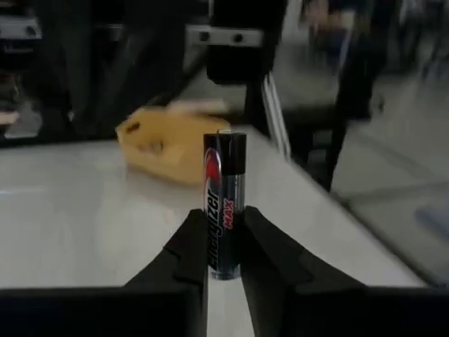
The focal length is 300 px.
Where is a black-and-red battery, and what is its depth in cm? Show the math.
Position in the image: (225, 191)
Endpoints: (223, 279), (225, 131)
Size in the image = sqrt((225 - 223)^2 + (279 - 131)^2) = 148 px
True size: about 4.6 cm
Depth = focal length * true size / size in the image = 300 * 4.6 / 148 = 9.3 cm
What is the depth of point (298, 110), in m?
0.646
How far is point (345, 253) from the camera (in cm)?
31.0
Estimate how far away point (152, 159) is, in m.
0.415
